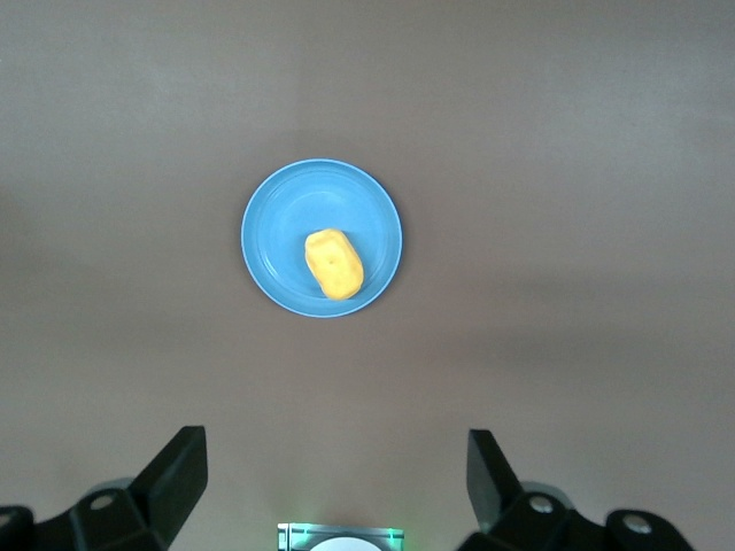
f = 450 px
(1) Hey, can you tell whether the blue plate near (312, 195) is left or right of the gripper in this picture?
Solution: left
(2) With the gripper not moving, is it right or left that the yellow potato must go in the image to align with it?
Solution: right
